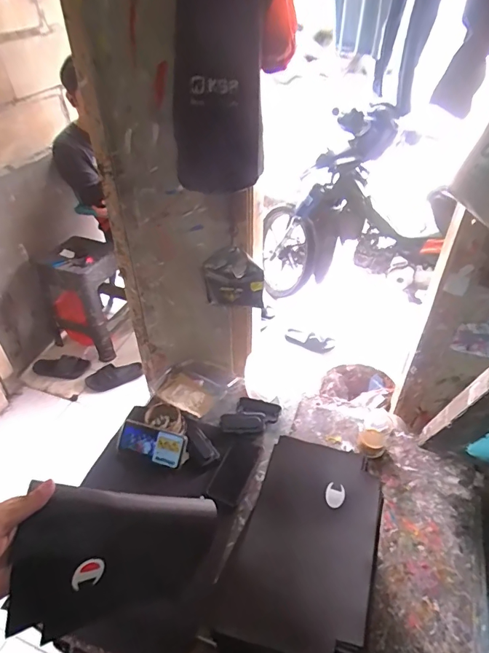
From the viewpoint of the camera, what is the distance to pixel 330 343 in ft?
7.589

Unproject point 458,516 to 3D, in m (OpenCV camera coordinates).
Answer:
(0.433, 0.383, 0.847)

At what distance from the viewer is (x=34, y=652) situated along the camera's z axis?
1177 millimetres

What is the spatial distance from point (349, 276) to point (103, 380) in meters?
1.287

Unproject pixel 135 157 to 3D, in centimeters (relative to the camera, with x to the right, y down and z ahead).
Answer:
(-23.4, -36.4, 90.2)

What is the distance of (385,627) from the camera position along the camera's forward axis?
72.2cm

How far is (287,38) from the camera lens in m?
0.644

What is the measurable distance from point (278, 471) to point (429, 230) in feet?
4.895

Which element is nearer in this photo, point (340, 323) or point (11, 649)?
point (11, 649)

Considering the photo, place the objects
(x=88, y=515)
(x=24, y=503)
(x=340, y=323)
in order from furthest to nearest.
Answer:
(x=340, y=323), (x=88, y=515), (x=24, y=503)

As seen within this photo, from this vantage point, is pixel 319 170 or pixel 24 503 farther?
pixel 319 170

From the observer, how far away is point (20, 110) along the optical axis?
5.734 ft

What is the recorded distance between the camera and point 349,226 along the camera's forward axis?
6.595 feet

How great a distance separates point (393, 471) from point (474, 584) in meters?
0.242

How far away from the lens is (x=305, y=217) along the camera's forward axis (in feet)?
6.771

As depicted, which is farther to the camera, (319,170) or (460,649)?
(319,170)

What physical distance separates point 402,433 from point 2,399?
156.8 cm

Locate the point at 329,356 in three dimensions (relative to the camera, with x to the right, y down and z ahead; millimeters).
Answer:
(468, 167, 2316)

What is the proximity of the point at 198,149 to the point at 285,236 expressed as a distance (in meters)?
1.441

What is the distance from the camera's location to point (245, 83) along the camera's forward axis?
2.090 feet

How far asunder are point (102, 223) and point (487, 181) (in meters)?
1.860

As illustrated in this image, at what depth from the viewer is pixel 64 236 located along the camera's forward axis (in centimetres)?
193.4

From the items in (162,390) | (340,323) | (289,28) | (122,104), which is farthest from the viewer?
(340,323)
